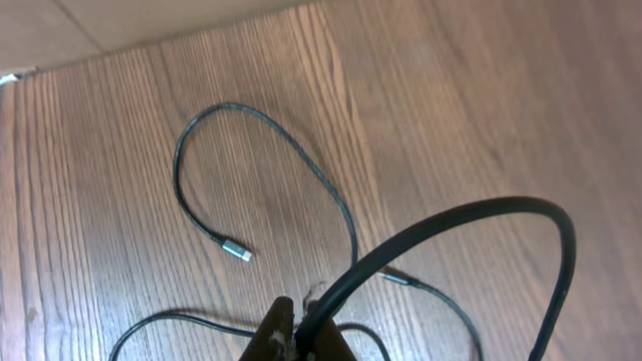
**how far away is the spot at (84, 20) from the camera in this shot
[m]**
Around 0.323 metres.

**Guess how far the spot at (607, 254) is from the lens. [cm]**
It's about 36.7 centimetres away.

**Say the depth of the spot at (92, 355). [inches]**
Looks like 13.1 inches.

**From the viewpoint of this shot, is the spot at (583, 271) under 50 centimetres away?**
yes

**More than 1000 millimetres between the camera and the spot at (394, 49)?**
no

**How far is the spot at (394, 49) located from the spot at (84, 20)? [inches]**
They're about 11.4 inches apart.

